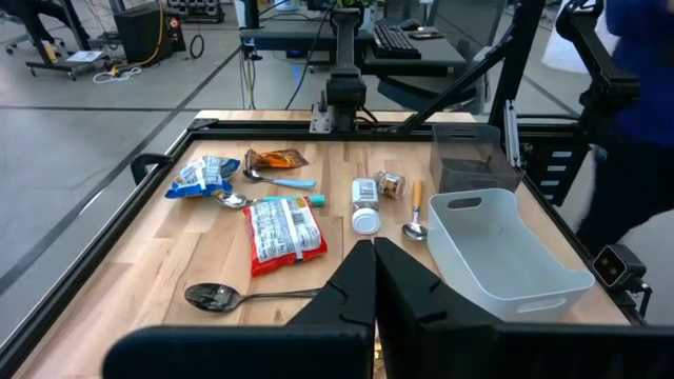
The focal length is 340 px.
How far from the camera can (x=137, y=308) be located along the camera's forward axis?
17.22 inches

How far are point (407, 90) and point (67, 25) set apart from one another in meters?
4.499

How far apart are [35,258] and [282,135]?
1685mm

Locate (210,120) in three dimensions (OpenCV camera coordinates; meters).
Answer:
(-0.329, -0.183, 0.861)

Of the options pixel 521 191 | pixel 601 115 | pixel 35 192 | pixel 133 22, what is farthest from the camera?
pixel 133 22

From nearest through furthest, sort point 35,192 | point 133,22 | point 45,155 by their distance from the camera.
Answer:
point 35,192 < point 45,155 < point 133,22

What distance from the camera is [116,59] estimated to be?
13.988 ft

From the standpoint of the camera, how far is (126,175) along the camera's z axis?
2.277 m

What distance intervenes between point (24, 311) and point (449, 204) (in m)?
1.820

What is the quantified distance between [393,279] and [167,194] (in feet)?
1.934

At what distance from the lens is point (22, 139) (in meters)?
2.662

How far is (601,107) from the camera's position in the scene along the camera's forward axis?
76.9 centimetres

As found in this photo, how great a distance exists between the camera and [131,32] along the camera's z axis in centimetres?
404.8

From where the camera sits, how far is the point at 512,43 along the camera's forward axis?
0.688m

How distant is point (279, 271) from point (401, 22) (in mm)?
1490

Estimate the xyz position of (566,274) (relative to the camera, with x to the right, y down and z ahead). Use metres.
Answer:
(0.281, 0.101, 0.419)

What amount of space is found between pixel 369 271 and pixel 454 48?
1415 millimetres

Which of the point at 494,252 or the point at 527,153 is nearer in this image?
the point at 494,252

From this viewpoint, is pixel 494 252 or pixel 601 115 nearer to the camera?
pixel 494 252

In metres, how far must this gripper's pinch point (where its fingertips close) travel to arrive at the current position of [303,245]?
0.396

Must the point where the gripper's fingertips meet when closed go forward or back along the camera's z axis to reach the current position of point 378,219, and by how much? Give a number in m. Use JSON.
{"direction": "forward", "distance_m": 0.429}

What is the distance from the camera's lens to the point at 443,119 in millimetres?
898

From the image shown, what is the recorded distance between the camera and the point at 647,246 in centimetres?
167.6

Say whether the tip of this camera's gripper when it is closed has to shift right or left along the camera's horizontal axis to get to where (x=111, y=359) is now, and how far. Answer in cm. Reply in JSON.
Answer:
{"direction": "left", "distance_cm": 3.5}

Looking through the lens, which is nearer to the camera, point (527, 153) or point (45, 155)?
point (527, 153)

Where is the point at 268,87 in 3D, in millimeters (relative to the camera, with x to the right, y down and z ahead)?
(-703, -1025, 3332)

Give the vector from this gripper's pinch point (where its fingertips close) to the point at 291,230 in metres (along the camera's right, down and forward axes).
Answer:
(-0.083, 0.037, 0.406)
